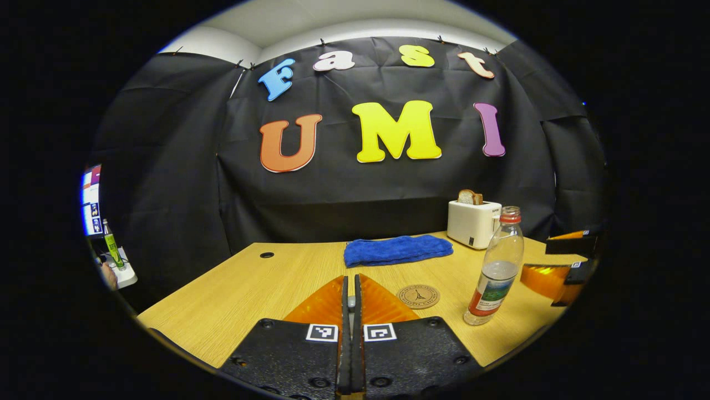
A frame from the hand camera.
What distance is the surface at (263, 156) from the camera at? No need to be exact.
approx. 695 millimeters
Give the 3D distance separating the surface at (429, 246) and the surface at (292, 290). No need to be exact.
approx. 399 millimeters
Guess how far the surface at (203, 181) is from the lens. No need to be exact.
approx. 600 millimeters
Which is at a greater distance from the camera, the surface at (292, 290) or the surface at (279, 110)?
the surface at (279, 110)
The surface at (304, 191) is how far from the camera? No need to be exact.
approx. 674 millimeters
